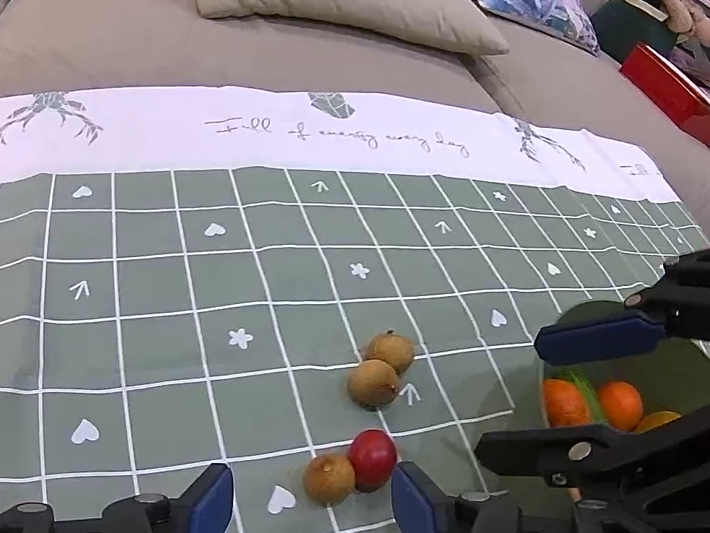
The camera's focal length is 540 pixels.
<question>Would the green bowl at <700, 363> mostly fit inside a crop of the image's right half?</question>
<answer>yes</answer>
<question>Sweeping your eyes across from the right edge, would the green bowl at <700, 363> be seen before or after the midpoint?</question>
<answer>before</answer>
